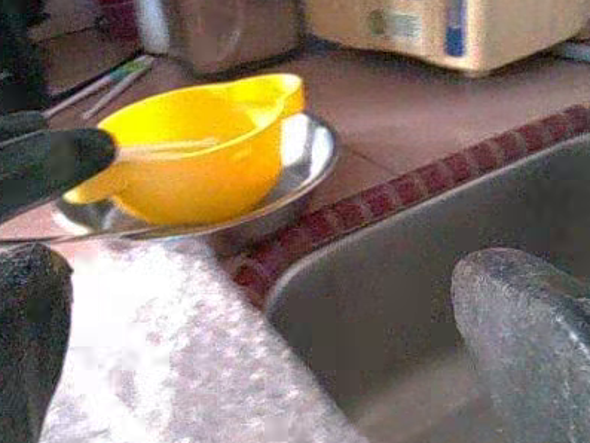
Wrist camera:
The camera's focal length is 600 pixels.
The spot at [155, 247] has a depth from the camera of 27.6 cm.
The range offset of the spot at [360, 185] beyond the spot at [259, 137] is 6.5 cm.
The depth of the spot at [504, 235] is 39.1 cm.
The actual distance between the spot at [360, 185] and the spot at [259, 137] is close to 8.8 cm.
